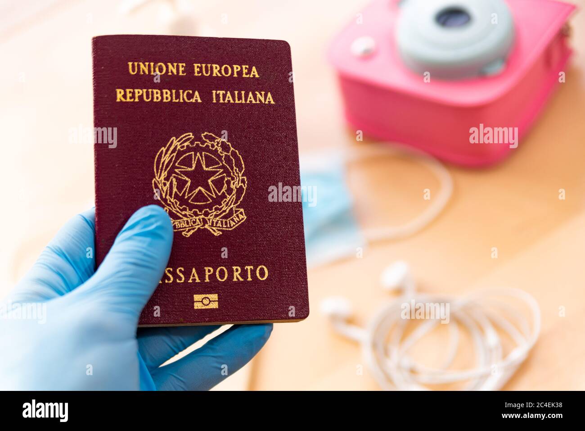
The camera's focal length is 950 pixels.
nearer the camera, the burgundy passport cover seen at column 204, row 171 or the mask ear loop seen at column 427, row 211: the burgundy passport cover
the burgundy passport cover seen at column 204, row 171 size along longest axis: 0.138 metres
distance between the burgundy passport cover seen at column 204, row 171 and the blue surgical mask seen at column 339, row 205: 0.202 metres
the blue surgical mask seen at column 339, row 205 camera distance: 0.627 metres
